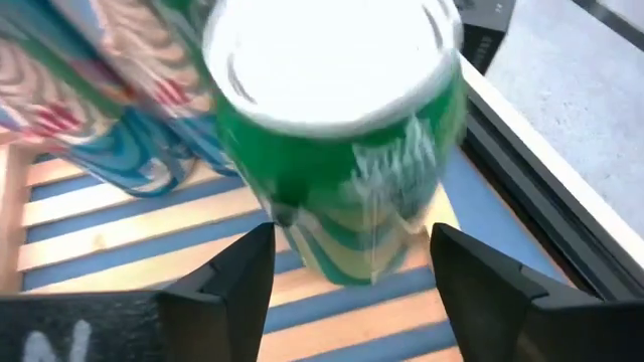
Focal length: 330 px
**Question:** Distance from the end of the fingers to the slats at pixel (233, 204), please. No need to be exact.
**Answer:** ~0.10 m

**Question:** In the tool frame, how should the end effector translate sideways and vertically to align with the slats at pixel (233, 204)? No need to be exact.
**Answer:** left 0.06 m, then down 0.02 m

